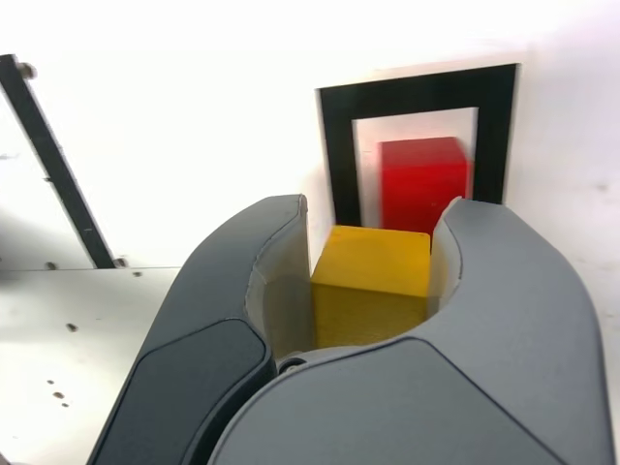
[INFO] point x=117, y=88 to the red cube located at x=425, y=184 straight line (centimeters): 18
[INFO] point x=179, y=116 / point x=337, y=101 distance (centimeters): 9
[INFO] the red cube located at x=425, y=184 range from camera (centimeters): 18
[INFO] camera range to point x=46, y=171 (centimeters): 25
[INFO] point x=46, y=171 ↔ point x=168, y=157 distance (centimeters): 9
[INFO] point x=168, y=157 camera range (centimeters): 23
